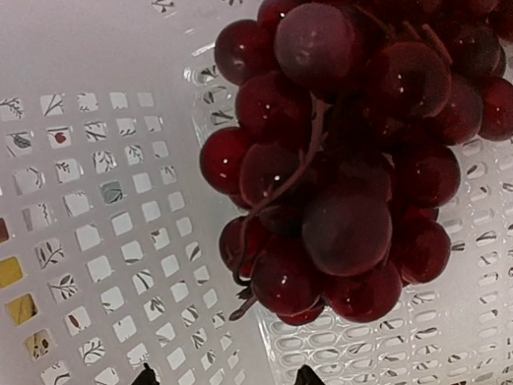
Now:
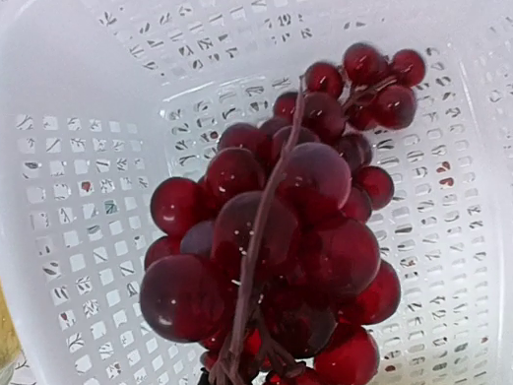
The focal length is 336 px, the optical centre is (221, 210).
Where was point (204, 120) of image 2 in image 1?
hidden
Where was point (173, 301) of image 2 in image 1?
moved
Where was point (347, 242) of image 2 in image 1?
on the gripper
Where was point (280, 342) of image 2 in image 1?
moved
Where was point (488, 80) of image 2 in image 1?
out of view
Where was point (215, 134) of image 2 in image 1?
hidden
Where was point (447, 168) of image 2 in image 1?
out of view
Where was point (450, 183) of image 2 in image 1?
out of view
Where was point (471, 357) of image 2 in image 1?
out of view
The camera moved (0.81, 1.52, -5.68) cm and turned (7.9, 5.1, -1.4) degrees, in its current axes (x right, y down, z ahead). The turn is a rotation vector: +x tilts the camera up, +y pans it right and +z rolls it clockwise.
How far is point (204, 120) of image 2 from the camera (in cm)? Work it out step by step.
Same point in image 1: hidden, so can't triangulate
Depth: about 19.1 cm
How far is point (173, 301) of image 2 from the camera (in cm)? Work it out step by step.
Same point in image 1: it moved, so can't triangulate
Depth: about 7.7 cm
